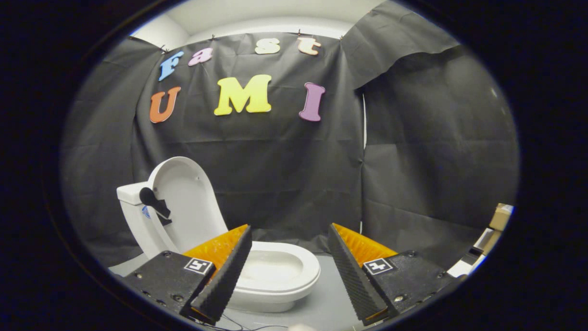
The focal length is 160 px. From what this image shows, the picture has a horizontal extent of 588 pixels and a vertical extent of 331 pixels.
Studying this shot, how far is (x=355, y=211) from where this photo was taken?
3.211 ft

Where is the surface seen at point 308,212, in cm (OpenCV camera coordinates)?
(10.9, 40.7, 111.2)

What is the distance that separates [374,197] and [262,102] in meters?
0.98

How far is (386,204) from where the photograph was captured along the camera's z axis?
0.72 m

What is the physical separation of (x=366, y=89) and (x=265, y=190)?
104.6 centimetres

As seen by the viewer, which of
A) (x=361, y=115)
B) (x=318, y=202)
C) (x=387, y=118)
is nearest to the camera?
(x=387, y=118)

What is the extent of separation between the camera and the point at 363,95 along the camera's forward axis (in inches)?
33.58

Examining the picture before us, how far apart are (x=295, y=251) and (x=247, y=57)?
1.41 meters

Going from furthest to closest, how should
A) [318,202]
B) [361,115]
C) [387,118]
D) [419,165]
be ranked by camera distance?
1. [318,202]
2. [361,115]
3. [387,118]
4. [419,165]

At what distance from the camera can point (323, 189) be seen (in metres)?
1.08

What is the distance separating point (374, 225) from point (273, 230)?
75.7cm

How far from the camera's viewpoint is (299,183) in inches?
42.67

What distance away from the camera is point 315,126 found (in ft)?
3.32

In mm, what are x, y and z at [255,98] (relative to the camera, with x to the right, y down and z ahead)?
(-253, -508, 912)

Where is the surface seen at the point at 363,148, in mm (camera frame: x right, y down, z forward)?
(440, -121, 905)

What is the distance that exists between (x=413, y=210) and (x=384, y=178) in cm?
27.2

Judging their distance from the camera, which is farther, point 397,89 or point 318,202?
point 318,202

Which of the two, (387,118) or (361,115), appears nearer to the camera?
(387,118)

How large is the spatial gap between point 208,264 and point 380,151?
0.91 m

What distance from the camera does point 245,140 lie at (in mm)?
965

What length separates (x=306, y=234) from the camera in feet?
3.68

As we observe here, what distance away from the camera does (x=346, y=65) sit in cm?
85.6
